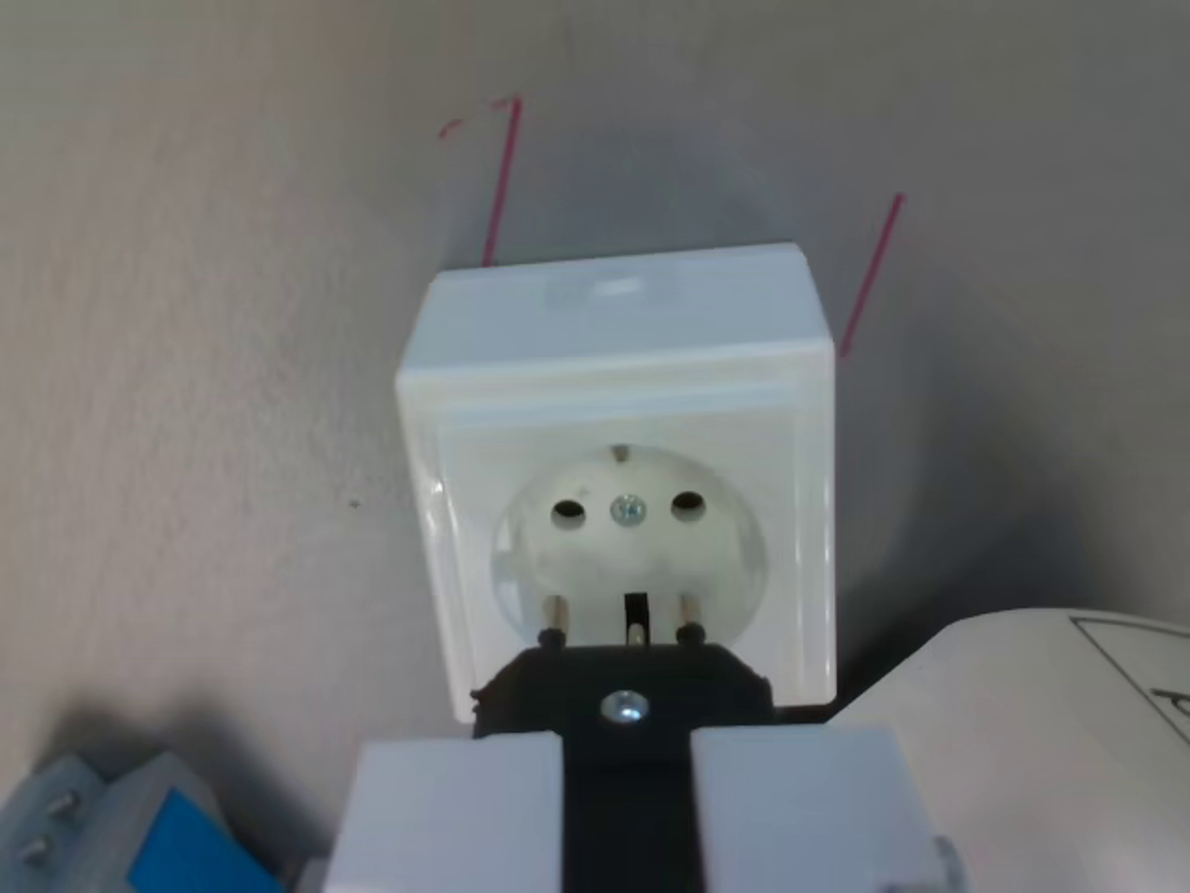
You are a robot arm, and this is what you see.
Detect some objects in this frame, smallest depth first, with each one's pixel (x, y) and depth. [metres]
white power socket: [592, 434], 0.155 m
white plastic object: [1051, 748], 0.218 m

